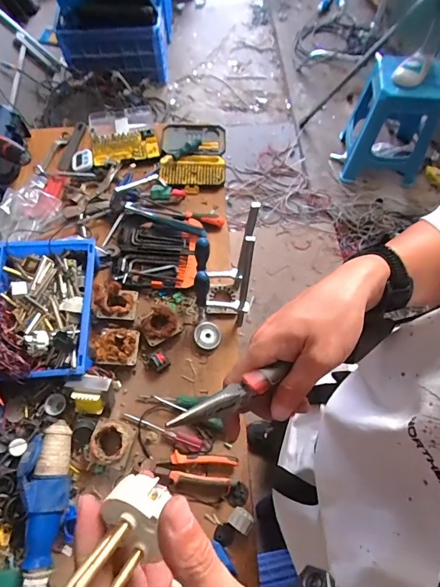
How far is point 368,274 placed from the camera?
0.955 feet

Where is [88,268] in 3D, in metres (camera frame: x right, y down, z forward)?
(-0.304, -0.058, 0.866)

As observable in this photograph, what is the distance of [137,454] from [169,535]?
0.643 metres

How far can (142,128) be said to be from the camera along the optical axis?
1.154 m

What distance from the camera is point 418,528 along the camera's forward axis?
29.9cm

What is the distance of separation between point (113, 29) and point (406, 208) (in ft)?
6.744

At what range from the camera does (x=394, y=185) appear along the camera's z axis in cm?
208.5

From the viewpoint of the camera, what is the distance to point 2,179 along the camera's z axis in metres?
1.000

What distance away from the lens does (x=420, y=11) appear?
1905mm

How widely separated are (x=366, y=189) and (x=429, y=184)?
355 mm

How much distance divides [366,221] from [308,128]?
34.90 inches

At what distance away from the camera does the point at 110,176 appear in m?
1.062

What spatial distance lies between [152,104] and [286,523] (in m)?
2.453

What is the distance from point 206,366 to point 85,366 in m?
0.257

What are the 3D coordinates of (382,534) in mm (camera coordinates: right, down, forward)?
(143, 213, 331)

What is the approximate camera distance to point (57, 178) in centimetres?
105.9

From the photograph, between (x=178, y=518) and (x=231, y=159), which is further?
(x=231, y=159)

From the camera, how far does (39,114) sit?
2.237m

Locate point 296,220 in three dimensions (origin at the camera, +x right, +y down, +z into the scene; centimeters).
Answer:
(40.0, -38.4, 196.5)

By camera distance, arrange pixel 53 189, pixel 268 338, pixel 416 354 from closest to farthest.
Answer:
pixel 268 338 < pixel 416 354 < pixel 53 189

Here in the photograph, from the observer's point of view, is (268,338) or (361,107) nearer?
(268,338)

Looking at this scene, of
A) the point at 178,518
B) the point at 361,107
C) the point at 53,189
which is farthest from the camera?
the point at 361,107
